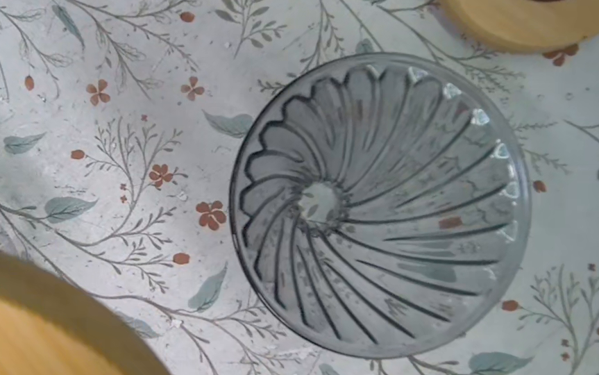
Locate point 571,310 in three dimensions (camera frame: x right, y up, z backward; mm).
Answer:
(135, -63, -313)

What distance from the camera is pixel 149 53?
26.2cm

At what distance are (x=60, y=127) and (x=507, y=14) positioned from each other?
23.5 cm

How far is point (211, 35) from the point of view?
0.889 ft

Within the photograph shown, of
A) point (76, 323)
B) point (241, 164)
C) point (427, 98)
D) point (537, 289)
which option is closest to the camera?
point (76, 323)

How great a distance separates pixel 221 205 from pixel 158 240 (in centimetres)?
4.1

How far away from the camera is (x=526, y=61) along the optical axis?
311 millimetres

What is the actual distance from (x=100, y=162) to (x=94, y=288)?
7.0cm

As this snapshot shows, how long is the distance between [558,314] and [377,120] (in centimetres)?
16.0

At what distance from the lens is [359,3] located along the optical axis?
292 mm

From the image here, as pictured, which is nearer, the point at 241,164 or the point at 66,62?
the point at 241,164

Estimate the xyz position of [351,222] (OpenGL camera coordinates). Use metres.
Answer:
(0.024, -0.018, -0.276)

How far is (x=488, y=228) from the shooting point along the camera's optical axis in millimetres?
220

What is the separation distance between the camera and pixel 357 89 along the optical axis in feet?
0.69

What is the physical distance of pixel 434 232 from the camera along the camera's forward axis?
0.24 m

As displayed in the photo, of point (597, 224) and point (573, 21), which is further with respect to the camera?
point (597, 224)

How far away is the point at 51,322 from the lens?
5.8 centimetres

